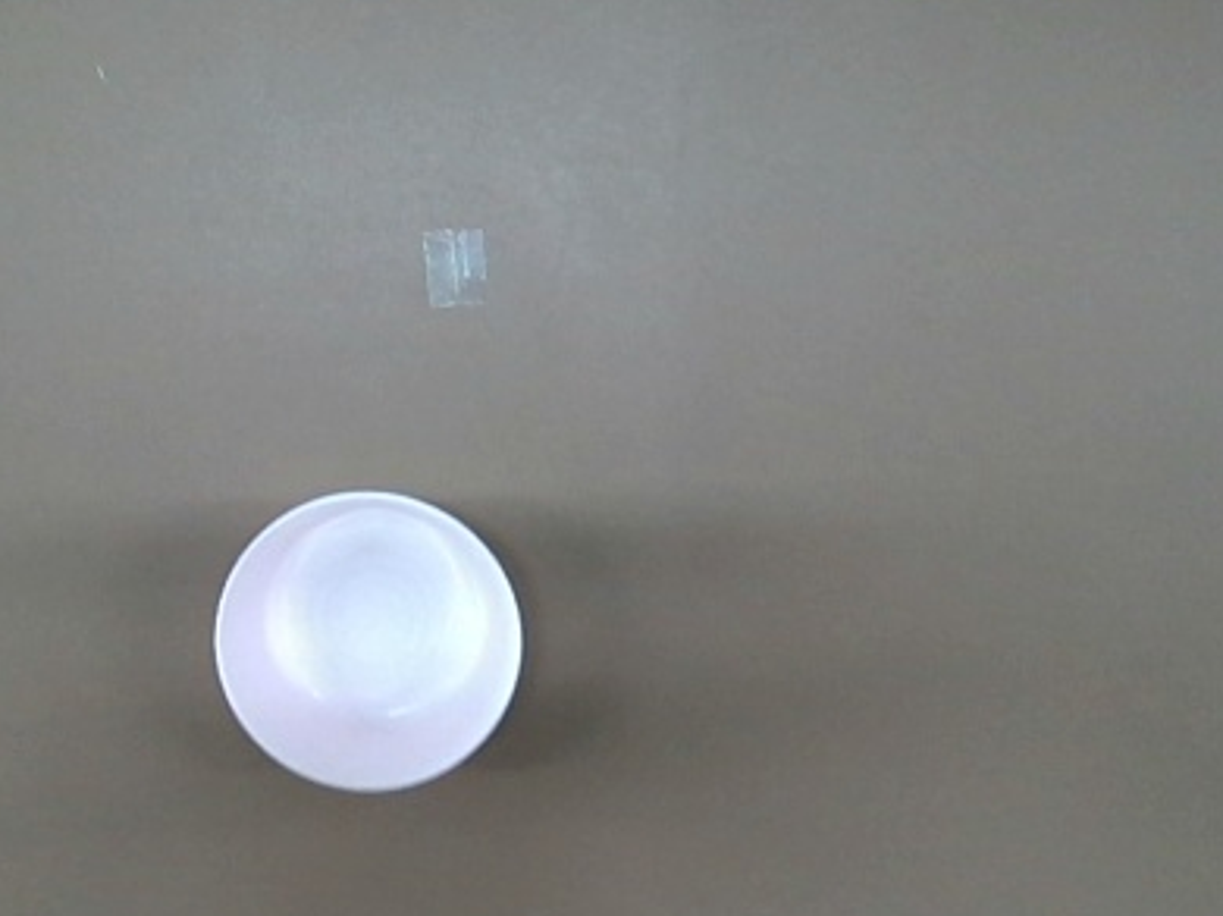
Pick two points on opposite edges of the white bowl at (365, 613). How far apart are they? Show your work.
Physical size ≈ 11.9 cm
Edges: (214, 643), (518, 643)
Apparent size = 518 - 214 = 304 px
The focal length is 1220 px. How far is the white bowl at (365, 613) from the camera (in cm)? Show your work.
Distance = focal length * physical size / apparent size = 1220 * 11.9 / 304 = 47.8 cm
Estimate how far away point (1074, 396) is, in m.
0.50
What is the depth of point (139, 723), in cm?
52.6
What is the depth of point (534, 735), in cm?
52.5
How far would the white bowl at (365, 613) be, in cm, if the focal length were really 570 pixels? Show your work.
Distance = focal length * physical size / apparent size = 570 * 11.9 / 304 = 22.3 cm
